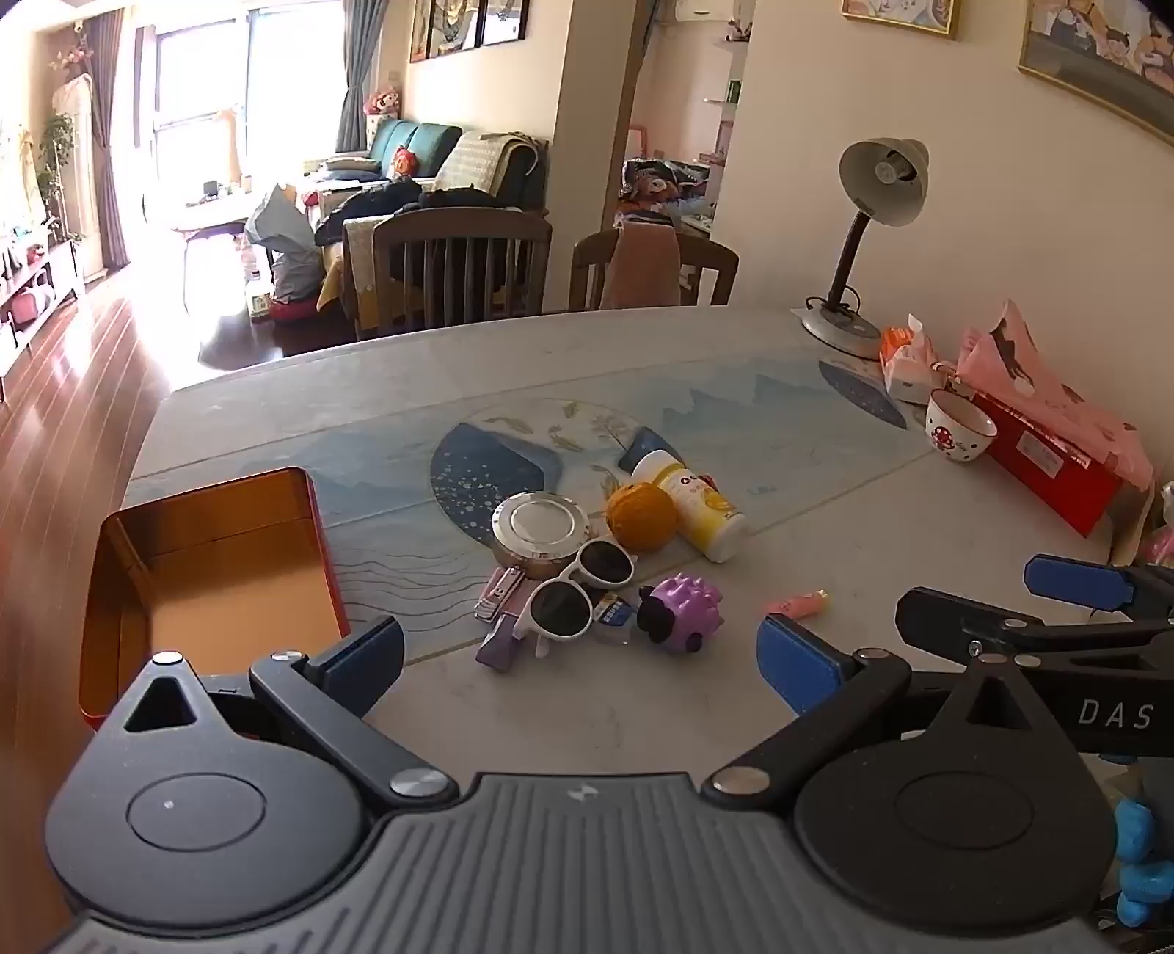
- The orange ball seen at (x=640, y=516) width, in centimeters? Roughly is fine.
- around 5 centimeters
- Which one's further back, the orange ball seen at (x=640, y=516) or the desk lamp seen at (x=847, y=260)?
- the desk lamp
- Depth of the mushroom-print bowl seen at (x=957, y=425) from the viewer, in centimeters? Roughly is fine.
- around 58 centimeters
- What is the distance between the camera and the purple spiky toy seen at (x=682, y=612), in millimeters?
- around 342 millimeters
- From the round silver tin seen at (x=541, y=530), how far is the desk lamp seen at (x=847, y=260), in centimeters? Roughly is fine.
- around 81 centimeters
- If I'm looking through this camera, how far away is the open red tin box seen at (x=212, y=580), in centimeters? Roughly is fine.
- around 35 centimeters
